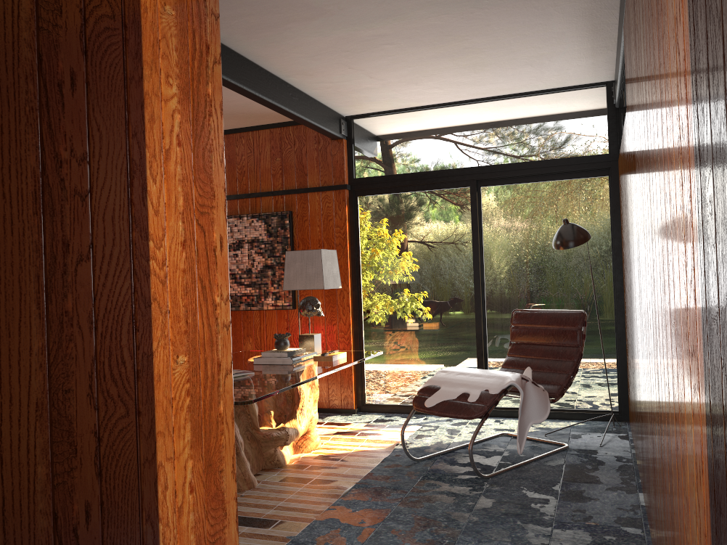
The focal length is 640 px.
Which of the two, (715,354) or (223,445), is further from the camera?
(223,445)

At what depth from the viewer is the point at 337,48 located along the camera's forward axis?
3.97 metres

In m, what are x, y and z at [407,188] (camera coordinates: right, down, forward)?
(0.37, -0.71, 5.43)

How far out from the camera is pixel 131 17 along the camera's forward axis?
144 cm

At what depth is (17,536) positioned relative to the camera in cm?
111

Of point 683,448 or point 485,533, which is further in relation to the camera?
point 485,533

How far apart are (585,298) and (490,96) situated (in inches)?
69.8

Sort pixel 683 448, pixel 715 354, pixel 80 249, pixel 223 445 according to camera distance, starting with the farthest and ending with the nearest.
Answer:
pixel 223 445
pixel 683 448
pixel 80 249
pixel 715 354

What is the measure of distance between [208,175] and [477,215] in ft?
12.4

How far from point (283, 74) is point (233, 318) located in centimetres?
243

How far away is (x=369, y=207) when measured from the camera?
5554 millimetres

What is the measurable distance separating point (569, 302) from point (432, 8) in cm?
261

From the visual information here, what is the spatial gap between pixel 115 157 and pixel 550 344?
12.0ft

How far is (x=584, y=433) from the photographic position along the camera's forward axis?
4540 millimetres

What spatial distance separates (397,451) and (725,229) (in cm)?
364

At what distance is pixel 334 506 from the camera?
3.28 m

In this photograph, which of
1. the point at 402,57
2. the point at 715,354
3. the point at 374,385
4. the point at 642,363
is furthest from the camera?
the point at 374,385

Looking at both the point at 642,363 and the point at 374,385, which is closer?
the point at 642,363

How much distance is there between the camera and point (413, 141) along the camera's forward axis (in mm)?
5419

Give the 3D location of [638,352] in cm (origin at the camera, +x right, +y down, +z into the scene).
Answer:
(133, 38, 309)

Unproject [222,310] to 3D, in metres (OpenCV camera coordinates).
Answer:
(-0.38, 0.10, 1.73)

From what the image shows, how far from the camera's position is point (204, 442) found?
1.63m

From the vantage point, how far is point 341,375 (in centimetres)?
556
